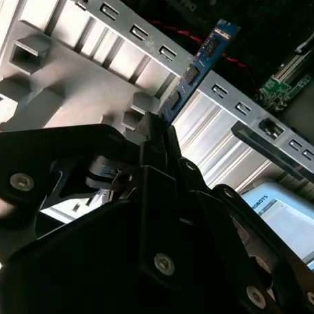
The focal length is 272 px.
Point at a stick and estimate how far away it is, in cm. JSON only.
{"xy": [203, 55], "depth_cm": 14.8}
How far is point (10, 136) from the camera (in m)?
0.088
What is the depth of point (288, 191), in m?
0.403
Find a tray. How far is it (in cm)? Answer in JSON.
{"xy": [56, 79], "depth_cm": 35.2}
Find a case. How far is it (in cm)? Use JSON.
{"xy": [220, 92], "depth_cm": 18.6}
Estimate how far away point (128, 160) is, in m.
0.116
